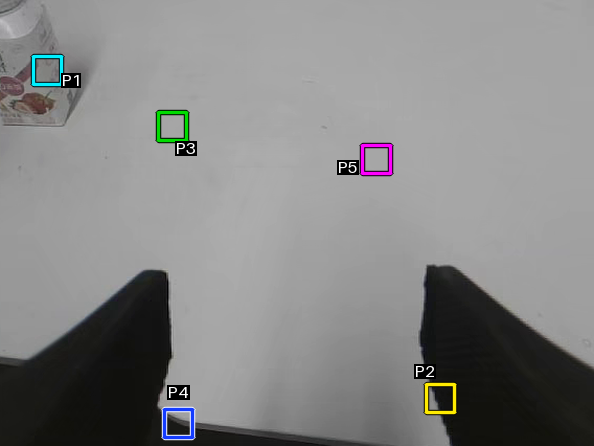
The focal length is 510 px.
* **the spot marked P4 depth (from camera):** 13.9 inches.
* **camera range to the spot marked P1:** 16.8 inches.
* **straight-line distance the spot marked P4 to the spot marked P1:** 11.7 inches.
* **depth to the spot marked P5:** 18.1 inches.
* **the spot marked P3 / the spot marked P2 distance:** 16.1 inches.
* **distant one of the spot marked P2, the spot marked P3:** The spot marked P3.
